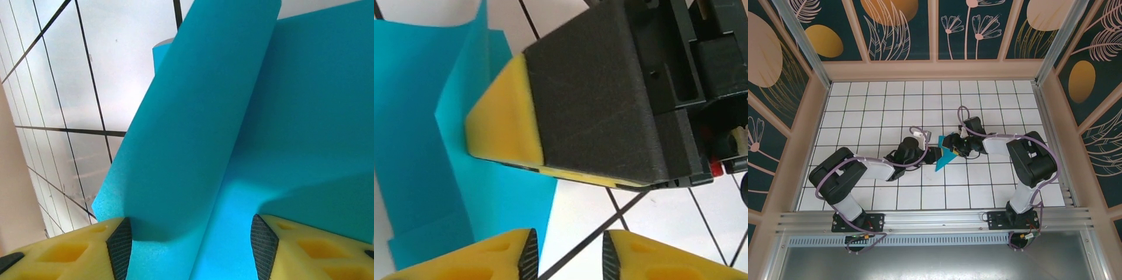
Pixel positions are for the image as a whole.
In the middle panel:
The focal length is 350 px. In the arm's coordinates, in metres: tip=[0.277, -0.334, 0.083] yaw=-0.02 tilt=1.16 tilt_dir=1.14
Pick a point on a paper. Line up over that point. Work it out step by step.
Paper: pixel (393, 100)
Where the gripper would land: (448, 271)
Offset right in the picture ≈ -0.039 m
Offset up in the picture ≈ 0.066 m
Picture right, in the arm's axes = (cos(yaw), sin(yaw)) = (cos(-0.02), sin(-0.02)) = (1.000, -0.020)
Picture up, in the arm's axes = (-sin(yaw), cos(yaw)) = (0.020, 1.000)
Move = offset right · picture right + offset up · picture up = -0.039 · (1.000, -0.020) + 0.066 · (0.020, 1.000) = (-0.038, 0.067) m
New position = tip + move = (0.277, -0.334) + (-0.038, 0.067) = (0.239, -0.267) m
Length of the move = √((-0.038)² + 0.067²) = 0.077 m
Lined up before moving (within 0.02 m)? 0.077 ≥ 0.02, so no
